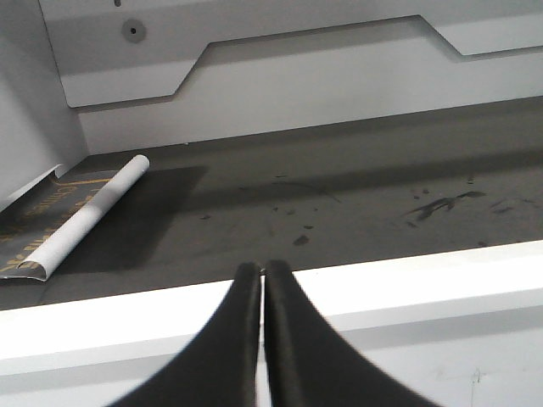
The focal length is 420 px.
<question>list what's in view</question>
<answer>dark flat surface, curled sheet, white panels, dark blurry gripper</answer>
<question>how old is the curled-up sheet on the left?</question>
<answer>can't tell from a photo</answer>
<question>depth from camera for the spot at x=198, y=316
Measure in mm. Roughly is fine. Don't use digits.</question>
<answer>three hundred seventy millimetres</answer>
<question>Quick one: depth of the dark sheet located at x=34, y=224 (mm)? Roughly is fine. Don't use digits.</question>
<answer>six hundred seventy-three millimetres</answer>
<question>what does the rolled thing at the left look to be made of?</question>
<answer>It looks like paper or thin plastic sheeting.</answer>
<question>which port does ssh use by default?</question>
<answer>port 22</answer>
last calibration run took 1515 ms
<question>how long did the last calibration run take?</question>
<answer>1515 ms</answer>
